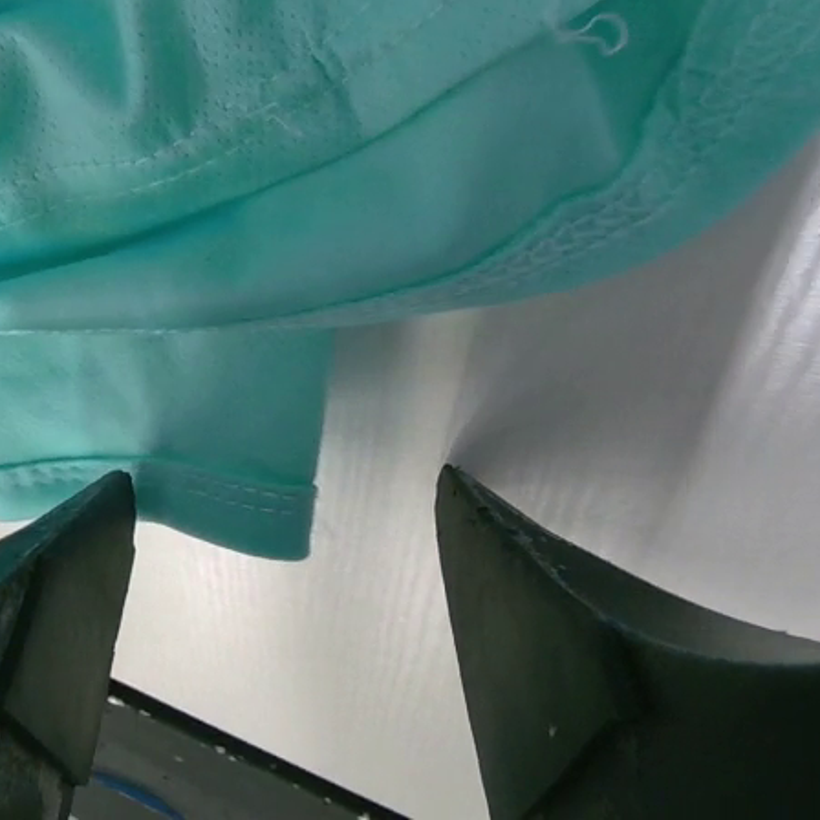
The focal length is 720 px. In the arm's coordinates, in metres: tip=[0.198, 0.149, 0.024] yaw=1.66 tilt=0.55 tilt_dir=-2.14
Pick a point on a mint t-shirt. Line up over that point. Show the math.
Mint t-shirt: pixel (249, 160)
Where the gripper would land: (287, 484)
Gap right in the picture ≈ 0.000 m
Gap up in the picture ≈ 0.068 m
Picture right, in the arm's axes = (cos(yaw), sin(yaw)) = (cos(1.66), sin(1.66)) = (-0.089, 0.996)
Picture up, in the arm's axes = (-sin(yaw), cos(yaw)) = (-0.996, -0.089)
Move = gap right × picture right + gap up × picture up = 0.000 × (-0.089, 0.996) + 0.068 × (-0.996, -0.089) = (-0.068, -0.006) m
New position = tip + move = (0.198, 0.149) + (-0.068, -0.006) = (0.130, 0.143) m
Distance to move = √((-0.068)² + (-0.006)²) = 0.068 m
Already lined up (within 0.02 m)? 0.068 ≥ 0.02, so no
